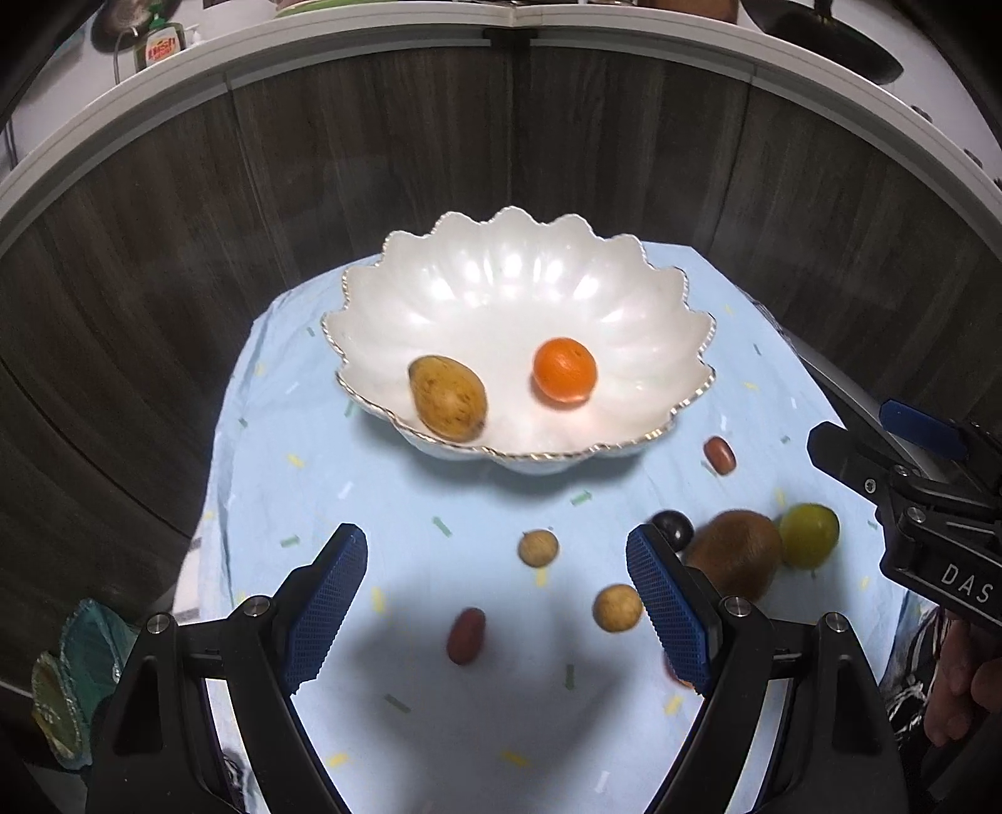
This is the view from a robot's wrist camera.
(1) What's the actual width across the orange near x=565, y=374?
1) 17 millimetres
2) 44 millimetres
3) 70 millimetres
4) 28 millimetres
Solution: 2
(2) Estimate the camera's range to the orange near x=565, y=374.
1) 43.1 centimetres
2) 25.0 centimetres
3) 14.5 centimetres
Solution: 2
